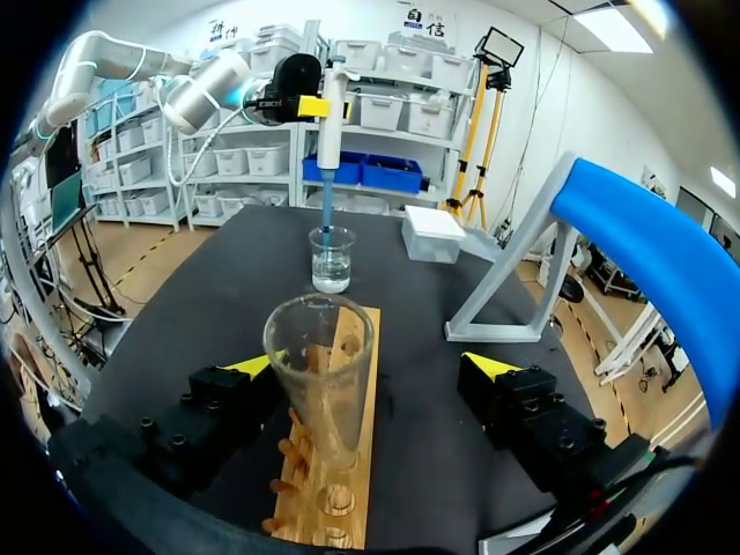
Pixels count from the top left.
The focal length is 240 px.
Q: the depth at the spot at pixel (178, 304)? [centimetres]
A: 28.4 centimetres from the camera.
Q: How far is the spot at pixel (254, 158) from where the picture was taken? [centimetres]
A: Roughly 155.8 centimetres.
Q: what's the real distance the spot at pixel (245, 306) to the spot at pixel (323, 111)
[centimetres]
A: About 27.5 centimetres apart.
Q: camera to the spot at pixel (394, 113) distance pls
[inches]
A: Its depth is about 52.2 inches.
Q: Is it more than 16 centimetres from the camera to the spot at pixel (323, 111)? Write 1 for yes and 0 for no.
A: 1
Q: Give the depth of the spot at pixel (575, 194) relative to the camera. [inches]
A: Somewhere near 6.5 inches.
